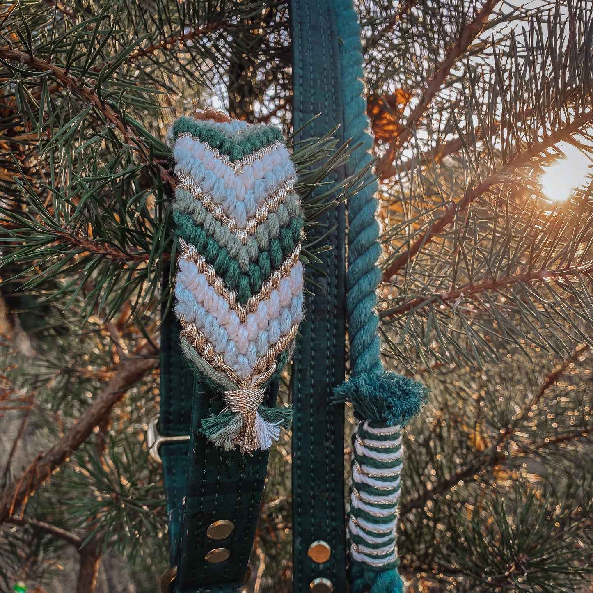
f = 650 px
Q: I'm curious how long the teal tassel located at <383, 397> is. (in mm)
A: 36 millimeters
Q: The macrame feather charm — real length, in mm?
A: 118 millimeters
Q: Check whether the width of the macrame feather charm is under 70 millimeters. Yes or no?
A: yes
